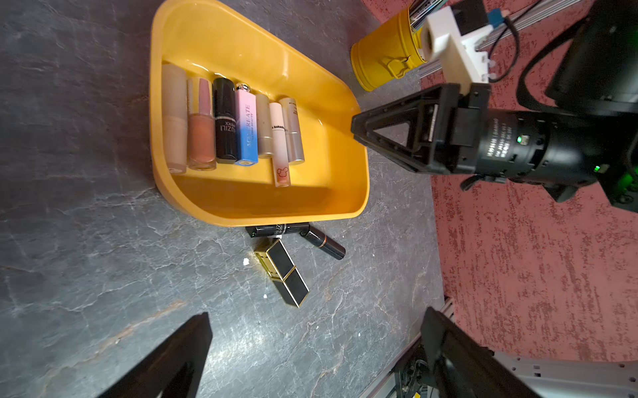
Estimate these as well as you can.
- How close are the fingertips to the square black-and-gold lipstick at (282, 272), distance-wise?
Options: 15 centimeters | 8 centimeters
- 15 centimeters
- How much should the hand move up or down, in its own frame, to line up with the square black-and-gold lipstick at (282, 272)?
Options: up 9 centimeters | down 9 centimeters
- down 9 centimeters
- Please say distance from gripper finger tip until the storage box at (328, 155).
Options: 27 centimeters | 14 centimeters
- 27 centimeters
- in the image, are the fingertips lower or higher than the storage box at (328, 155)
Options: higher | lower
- lower
